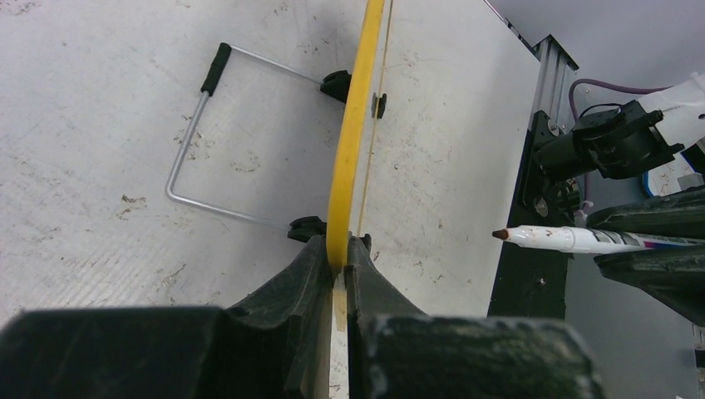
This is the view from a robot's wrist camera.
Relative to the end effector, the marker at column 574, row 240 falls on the right.
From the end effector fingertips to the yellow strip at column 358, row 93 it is 7.1 centimeters.
